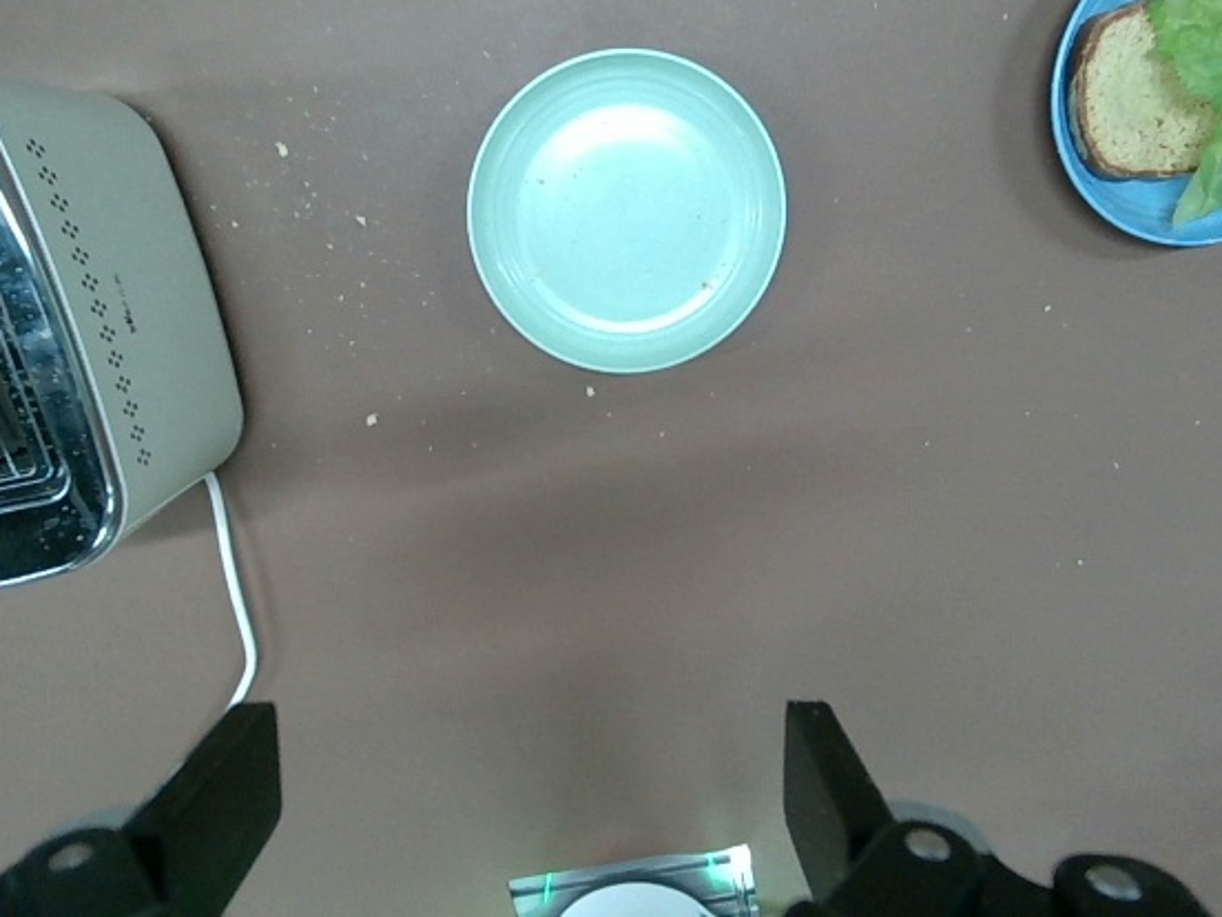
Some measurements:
Question: If the photo were rotated a quarter turn counterclockwise, would the bread slice @ (x=1141, y=129) end up nearer the top or bottom?
Answer: top

Question: Would the bread slice @ (x=1141, y=129) overhang the gripper less than the plate @ (x=629, y=180) does?
Answer: yes

Question: Which way, right or left in the camera's view, would the bread slice @ (x=1141, y=129) move if kicked on the side turned toward the toaster @ (x=58, y=386)?
Answer: right

Question: If a claw at its widest opening fit the plate @ (x=629, y=180) with no room to spare, could it pick up the bread slice @ (x=1141, y=129)?
Answer: yes

